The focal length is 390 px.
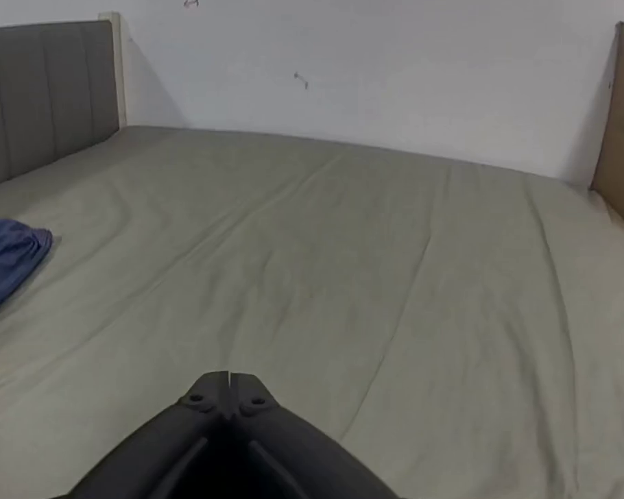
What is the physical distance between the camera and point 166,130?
1093 millimetres

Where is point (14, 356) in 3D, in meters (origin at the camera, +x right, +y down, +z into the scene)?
(-0.286, 0.115, 0.300)

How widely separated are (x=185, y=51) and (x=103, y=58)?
0.831ft

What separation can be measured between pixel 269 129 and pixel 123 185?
53.8 centimetres

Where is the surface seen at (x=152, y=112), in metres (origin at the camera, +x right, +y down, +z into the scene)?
(-0.503, -0.444, 1.126)

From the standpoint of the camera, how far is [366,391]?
0.344 metres

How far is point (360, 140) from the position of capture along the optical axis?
1.088m

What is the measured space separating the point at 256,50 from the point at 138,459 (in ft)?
3.664

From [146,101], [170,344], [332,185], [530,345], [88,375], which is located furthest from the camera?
[146,101]

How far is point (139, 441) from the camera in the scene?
2.85 inches

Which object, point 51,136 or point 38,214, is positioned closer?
point 38,214

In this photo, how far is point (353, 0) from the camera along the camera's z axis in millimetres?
900

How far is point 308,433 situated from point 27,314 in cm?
41.4

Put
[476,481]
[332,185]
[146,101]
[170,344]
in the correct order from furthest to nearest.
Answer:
[146,101], [332,185], [170,344], [476,481]

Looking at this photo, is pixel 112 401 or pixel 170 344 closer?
pixel 112 401

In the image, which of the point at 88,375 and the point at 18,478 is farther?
the point at 88,375

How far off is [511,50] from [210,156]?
2.808ft

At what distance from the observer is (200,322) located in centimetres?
39.3

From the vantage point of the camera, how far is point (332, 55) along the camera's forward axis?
0.982 metres

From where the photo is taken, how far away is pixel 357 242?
581 mm

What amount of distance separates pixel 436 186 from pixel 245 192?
41.8 cm

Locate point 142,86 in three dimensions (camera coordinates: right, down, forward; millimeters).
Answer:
(-527, -523, 1088)

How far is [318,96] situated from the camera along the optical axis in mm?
1045
